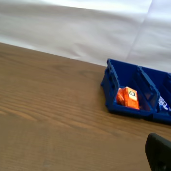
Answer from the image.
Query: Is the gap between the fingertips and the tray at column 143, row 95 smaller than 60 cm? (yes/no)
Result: yes
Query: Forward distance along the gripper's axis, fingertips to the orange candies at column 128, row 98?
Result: Roughly 0.266 m.
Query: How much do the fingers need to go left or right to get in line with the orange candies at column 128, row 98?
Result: Approximately 0.134 m right.
